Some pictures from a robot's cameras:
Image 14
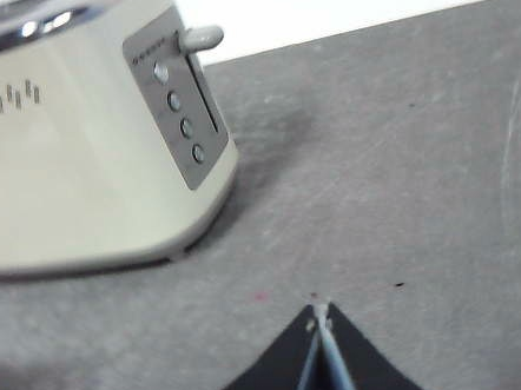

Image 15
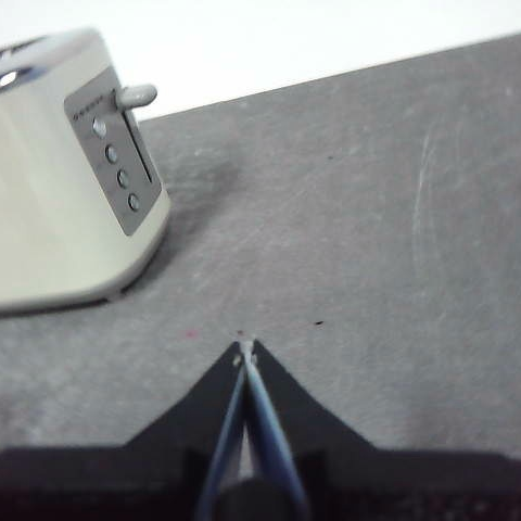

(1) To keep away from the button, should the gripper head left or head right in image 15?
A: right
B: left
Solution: A
